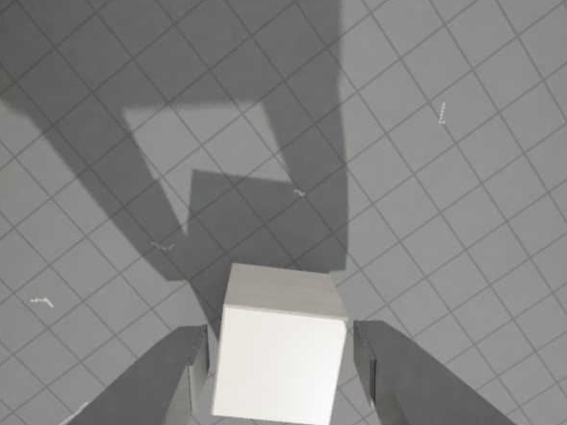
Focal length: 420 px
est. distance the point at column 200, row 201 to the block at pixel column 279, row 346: 5.0 centimetres
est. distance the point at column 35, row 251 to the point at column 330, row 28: 11.1 centimetres
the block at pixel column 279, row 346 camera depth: 10.5 centimetres
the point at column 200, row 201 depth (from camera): 12.8 centimetres
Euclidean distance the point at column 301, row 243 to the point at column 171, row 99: 5.8 centimetres
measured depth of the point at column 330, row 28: 11.8 centimetres
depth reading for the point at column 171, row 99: 12.1 centimetres
